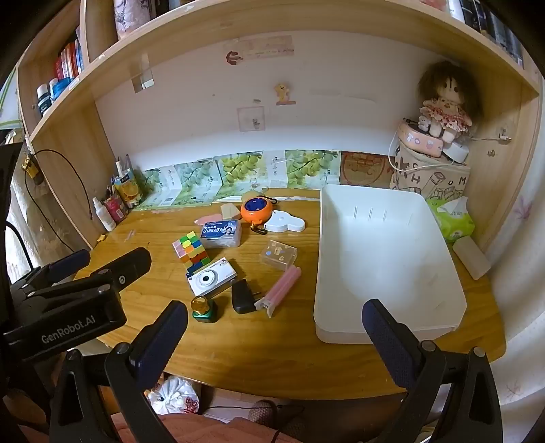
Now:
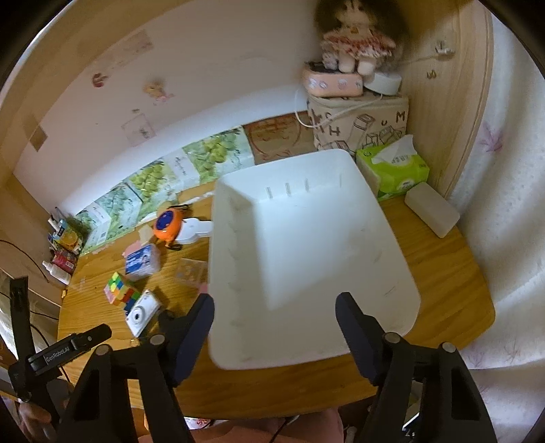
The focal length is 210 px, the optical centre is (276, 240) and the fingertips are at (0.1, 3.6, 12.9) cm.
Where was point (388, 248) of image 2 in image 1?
[445, 276]
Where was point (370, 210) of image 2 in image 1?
[432, 246]
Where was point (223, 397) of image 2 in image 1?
[274, 375]
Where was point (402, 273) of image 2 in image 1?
[455, 297]
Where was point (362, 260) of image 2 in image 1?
[419, 281]
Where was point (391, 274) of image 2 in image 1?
[441, 296]
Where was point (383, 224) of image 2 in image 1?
[445, 258]
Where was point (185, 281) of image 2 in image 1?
[273, 260]
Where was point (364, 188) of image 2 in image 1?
[432, 229]
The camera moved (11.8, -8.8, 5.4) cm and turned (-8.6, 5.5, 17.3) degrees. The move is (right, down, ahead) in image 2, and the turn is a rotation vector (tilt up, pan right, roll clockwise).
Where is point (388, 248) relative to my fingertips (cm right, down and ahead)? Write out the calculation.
In image 1: (445, 276)
Lens distortion: too large to triangulate
Depth ≈ 25.5 cm
Right of the camera ≈ 15.1 cm
Down from the camera ≈ 1.1 cm
From the fingertips = (right, down, depth) − fingertips = (15.1, 1.1, 25.5) − (0.1, 3.6, 12.9) = (15.0, -2.5, 12.6) cm
If I closed now, would that point be between the fingertips? no
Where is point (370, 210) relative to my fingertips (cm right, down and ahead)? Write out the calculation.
In image 1: (432, 246)
Lens distortion: too large to triangulate
Depth ≈ 29.0 cm
Right of the camera ≈ 14.1 cm
Down from the camera ≈ -4.6 cm
From the fingertips = (right, down, depth) − fingertips = (14.1, -4.6, 29.0) − (0.1, 3.6, 12.9) = (14.0, -8.2, 16.1) cm
If I closed now, would that point be between the fingertips? no
